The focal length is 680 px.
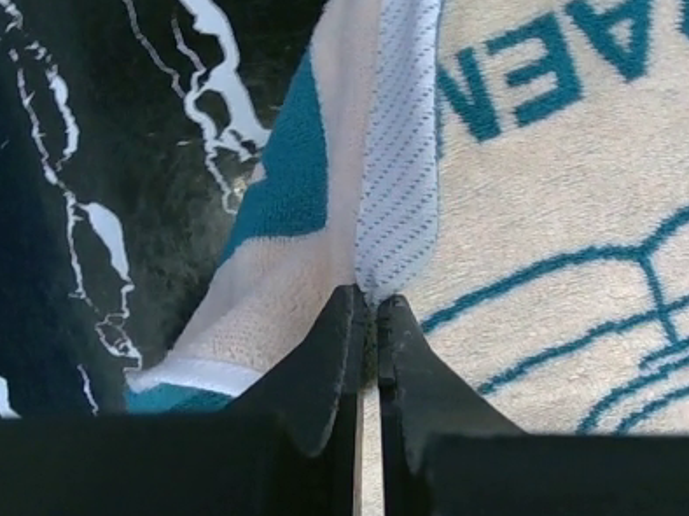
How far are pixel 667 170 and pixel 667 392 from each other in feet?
0.244

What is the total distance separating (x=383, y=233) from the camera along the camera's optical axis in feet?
0.468

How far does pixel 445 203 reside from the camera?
208 mm

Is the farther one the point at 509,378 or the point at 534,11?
the point at 509,378

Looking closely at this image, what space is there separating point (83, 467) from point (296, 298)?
0.137 metres

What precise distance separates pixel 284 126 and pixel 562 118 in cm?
8.2

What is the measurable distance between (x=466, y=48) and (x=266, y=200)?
0.239ft

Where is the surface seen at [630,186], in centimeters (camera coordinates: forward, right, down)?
(20.2, 8.7, -2.2)

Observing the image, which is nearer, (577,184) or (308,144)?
(308,144)

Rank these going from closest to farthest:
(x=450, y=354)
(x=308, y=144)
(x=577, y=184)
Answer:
(x=308, y=144), (x=577, y=184), (x=450, y=354)

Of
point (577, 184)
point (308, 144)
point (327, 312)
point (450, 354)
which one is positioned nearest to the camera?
point (327, 312)

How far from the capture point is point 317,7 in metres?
0.199

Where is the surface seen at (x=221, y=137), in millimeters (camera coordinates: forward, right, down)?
(212, -38, -38)

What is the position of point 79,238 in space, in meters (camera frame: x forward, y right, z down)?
(0.225, -0.085, -0.007)

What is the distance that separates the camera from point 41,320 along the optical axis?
235 millimetres

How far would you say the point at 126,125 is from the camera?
0.700 feet

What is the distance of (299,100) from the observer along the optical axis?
0.191 metres

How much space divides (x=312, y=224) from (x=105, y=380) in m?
0.108

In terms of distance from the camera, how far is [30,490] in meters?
0.033

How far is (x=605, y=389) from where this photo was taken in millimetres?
223

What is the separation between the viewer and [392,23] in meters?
0.150

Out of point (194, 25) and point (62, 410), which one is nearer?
point (194, 25)

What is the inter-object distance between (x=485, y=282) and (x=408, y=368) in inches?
4.76
